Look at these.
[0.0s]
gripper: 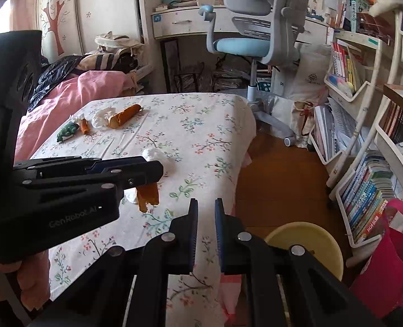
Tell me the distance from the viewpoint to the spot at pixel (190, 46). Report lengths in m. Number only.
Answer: 1.385
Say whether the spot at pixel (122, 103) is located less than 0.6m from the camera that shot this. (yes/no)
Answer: yes
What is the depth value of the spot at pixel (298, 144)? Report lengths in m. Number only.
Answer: 0.885
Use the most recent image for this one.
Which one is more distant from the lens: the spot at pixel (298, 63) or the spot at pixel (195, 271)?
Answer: spot at pixel (298, 63)
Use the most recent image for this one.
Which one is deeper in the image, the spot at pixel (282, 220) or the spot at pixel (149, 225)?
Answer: spot at pixel (282, 220)
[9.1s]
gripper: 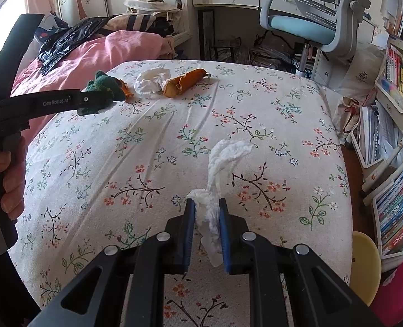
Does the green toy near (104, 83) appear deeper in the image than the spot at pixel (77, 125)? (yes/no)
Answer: no
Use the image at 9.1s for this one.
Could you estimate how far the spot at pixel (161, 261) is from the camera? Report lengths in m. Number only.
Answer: 0.064
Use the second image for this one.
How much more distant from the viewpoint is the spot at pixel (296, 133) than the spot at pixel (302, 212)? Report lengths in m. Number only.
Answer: 0.061
